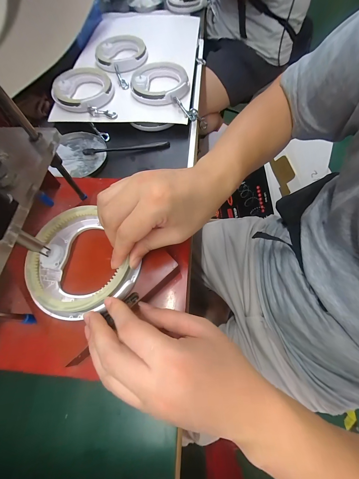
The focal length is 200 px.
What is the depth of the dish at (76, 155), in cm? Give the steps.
Opposite edges: (58, 153), (106, 153)
True span across the line of sight ≈ 10.2 cm
Span in the image = 106 − 58 = 48 px
Depth = focal length × true span / span in the image = 200 × 10.2 / 48 = 42.5 cm
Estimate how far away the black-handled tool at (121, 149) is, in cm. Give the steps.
Opposite edges: (82, 152), (169, 144)
True span across the line of sight ≈ 18.1 cm
Span in the image = √((169 − 82)² + (152 − 144)²) = 87 px
Depth = focal length × true span / span in the image = 200 × 18.1 / 87 = 41.6 cm
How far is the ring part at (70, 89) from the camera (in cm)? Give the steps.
Opposite edges: (50, 91), (114, 90)
True span across the line of sight ≈ 14.3 cm
Span in the image = √((114 − 50)² + (91 − 90)²) = 64 px
Depth = focal length × true span / span in the image = 200 × 14.3 / 64 = 44.7 cm
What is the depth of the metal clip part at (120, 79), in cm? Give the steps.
Opposite edges: (114, 65), (128, 88)
True span across the line of sight ≈ 6.5 cm
Span in the image = √((128 − 114)² + (88 − 65)²) = 27 px
Depth = focal length × true span / span in the image = 200 × 6.5 / 27 = 48.1 cm
